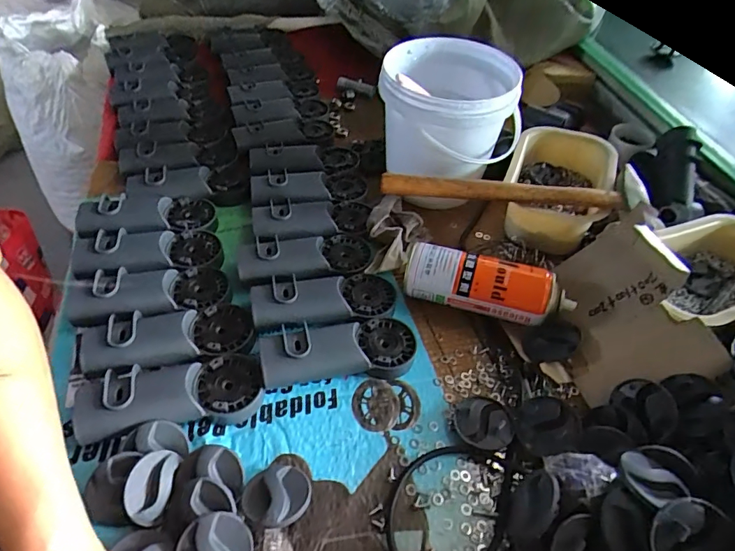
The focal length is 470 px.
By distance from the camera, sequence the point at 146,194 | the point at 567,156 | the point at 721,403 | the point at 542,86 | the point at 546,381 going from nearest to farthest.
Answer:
the point at 721,403
the point at 546,381
the point at 146,194
the point at 567,156
the point at 542,86

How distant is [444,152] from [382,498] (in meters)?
0.410

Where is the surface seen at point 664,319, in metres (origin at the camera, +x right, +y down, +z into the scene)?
(0.301, 0.044, 0.477)

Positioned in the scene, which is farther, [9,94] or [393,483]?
[9,94]

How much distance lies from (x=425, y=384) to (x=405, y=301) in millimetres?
109

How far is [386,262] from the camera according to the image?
0.590 m

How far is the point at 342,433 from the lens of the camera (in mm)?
454

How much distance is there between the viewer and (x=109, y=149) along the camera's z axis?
0.747 meters

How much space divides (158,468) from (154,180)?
401mm

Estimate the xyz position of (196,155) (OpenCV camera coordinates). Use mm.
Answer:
(-258, -181, 709)

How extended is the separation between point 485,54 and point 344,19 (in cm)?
54.6

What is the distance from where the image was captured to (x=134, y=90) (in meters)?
0.809

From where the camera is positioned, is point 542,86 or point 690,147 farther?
point 542,86

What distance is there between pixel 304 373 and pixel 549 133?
0.497m

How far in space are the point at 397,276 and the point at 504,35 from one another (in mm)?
550

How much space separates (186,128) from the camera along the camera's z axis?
75.5 cm

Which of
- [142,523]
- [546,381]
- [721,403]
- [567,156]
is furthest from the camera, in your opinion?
[567,156]

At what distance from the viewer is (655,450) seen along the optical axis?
397 mm

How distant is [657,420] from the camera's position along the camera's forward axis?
16.86 inches

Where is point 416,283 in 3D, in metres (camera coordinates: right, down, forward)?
(0.055, 0.009, 0.531)

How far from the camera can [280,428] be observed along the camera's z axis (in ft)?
1.494

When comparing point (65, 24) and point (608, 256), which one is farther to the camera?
point (65, 24)

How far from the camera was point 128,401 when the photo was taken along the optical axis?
421mm
